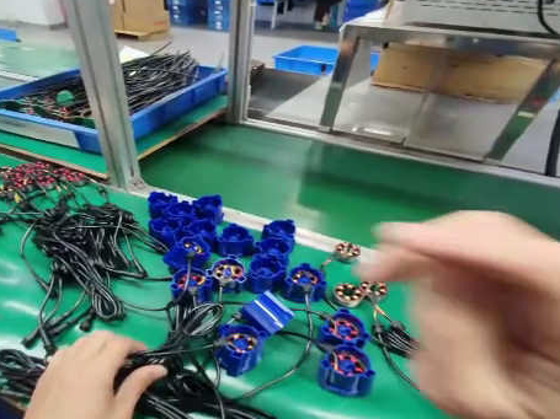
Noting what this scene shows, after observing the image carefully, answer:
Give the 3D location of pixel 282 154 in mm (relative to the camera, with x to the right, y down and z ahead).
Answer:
(-2, -166, 879)

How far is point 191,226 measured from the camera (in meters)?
0.545

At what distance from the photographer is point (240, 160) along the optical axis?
0.868 metres

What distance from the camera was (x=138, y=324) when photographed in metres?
0.444

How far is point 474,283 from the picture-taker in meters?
0.129

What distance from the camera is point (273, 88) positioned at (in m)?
1.509

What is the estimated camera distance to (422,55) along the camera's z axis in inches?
50.58

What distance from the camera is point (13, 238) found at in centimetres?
54.5

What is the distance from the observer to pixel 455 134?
105.0cm

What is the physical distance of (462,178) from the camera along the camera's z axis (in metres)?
0.909

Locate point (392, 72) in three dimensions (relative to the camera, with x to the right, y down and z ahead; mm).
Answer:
(354, -595, 1315)
